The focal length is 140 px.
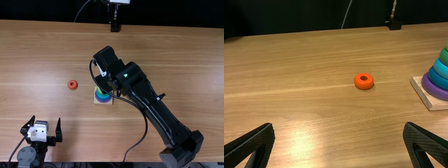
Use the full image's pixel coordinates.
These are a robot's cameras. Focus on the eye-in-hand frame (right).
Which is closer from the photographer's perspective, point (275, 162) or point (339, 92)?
point (275, 162)

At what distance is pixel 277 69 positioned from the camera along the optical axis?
1.225ft

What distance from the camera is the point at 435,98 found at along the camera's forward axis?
0.25 metres

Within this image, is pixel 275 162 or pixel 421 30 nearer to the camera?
pixel 275 162

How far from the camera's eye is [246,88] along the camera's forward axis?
1.054ft

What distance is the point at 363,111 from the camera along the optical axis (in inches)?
10.23

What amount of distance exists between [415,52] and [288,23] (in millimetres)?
495

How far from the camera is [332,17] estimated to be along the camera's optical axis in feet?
1.89

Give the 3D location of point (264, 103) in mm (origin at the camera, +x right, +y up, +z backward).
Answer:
(-151, -43, -283)

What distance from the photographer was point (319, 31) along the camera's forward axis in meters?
0.57

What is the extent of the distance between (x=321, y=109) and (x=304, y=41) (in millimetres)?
321

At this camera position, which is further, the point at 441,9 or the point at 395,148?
the point at 441,9

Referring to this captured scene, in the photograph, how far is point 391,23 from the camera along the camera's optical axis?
0.54 metres

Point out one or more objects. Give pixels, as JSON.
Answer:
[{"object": "light green ring", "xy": [447, 46]}]

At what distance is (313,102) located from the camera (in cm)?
28.0

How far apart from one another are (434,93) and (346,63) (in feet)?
0.71

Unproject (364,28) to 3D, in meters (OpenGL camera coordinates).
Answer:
(0.115, 0.231, -0.573)

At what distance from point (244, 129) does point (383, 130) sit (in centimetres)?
24.0
